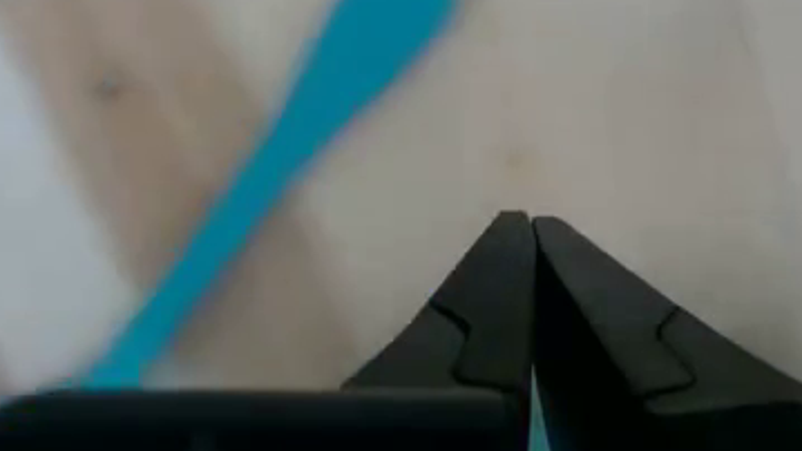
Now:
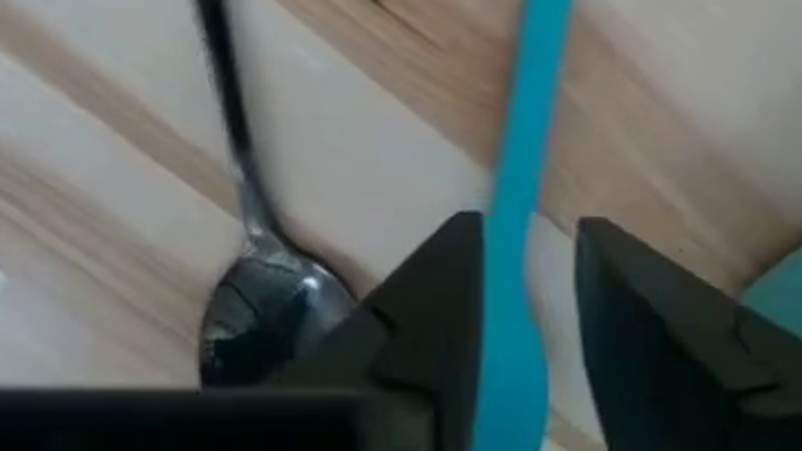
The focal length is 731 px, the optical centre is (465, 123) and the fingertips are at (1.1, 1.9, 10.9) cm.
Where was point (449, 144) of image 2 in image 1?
[103, 254]
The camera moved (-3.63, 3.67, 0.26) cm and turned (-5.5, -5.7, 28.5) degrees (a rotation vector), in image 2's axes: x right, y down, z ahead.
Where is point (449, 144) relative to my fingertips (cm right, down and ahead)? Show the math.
Match in image 1: (103, 254)
Lens distortion: small
Without the rotation = (103, 254) rotated by (5.5, 5.7, -28.5) degrees = (276, 312)
Parallax in x = 276 - 449 = -173 px
Pixels from centre = 276 - 465 = -189 px
Depth = (focal length * move right - pixels from centre * move ahead) / parallax = (731 * (-3.63) - (-189) * 0.26) / (-173) = (-2653.53 - (-49.14)) / (-173) = -2604.39 / (-173) = 15.1 cm
Right of the camera = (x - centre x) * depth / focal length = (449 - 465) * 15.1 / 731 = -0.3 cm
Down from the camera = (y - centre y) * depth / focal length = (144 - 123) * 15.1 / 731 = 0.4 cm
Offset = (right, down, depth) - fingertips = (-0.3, 0.4, 15.1) - (1.1, 1.9, 10.9) = (-1.4, -1.5, 4.2) cm
Between the fingers? no
